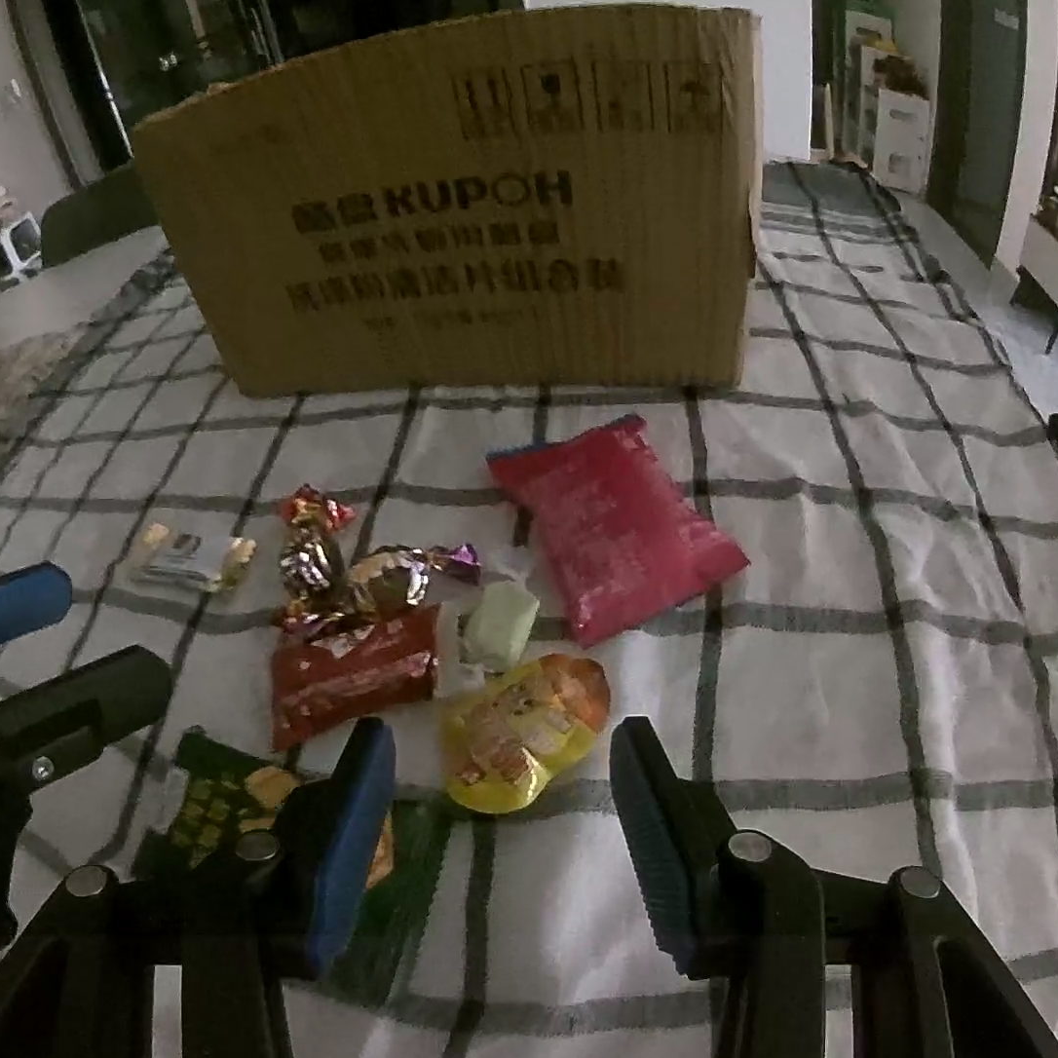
(1) If someone behind the camera can't find the yellow packet at (517,732), should I say check to the right or left of the green packet at (236,793)?
Solution: Right.
(2) Looking from the camera, should the label 'the yellow packet at (517,732) is on the right of the green packet at (236,793)' be rejected?
Solution: No.
